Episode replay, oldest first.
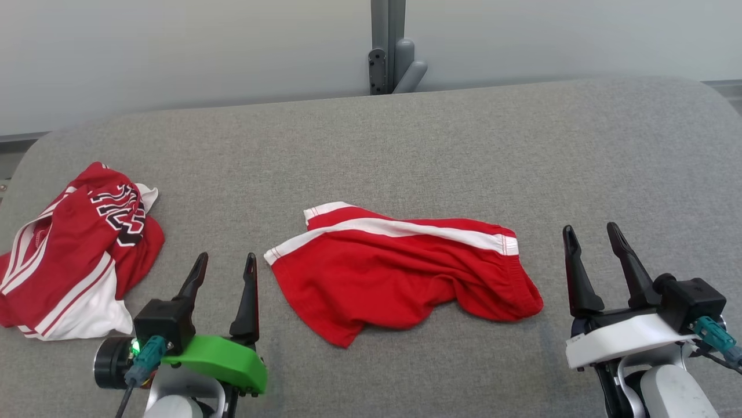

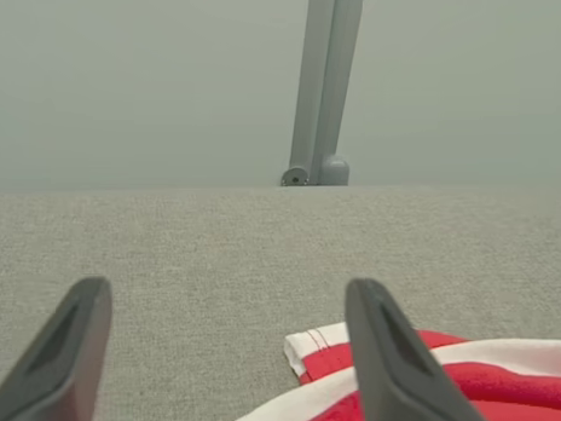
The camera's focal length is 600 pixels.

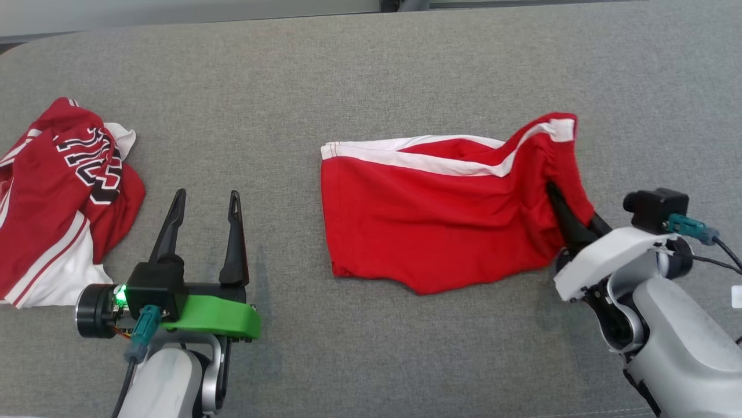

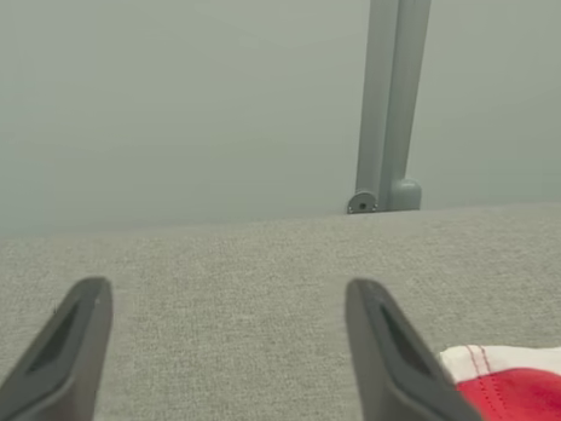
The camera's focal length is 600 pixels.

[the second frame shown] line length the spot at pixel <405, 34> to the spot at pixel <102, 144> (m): 0.394
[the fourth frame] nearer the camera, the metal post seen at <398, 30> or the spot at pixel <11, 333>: spot at pixel <11, 333>
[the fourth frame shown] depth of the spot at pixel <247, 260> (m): 0.357
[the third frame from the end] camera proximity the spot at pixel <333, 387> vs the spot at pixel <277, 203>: spot at pixel <333, 387>
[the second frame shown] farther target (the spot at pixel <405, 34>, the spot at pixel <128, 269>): spot at pixel <405, 34>
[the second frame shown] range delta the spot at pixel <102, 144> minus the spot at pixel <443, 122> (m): -0.113
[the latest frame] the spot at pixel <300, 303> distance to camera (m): 0.312
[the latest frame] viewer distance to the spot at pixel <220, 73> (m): 0.652
